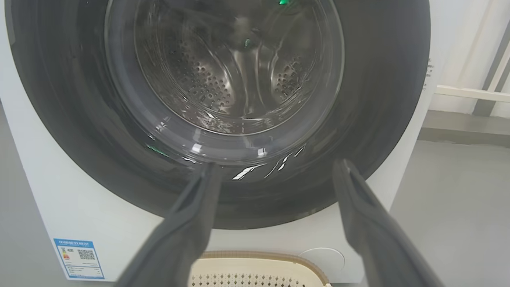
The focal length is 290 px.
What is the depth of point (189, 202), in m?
0.087
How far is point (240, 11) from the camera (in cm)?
36.6
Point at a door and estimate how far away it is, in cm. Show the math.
Pixel: (378, 60)
Edges: (18, 71), (425, 71)
Size in the image = 425 − 18 = 407 px
True size ≈ 48.1 cm
Distance from the camera = focal length × true size / size in the image = 290 × 48.1 / 407 = 34.3 cm
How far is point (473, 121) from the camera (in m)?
1.505
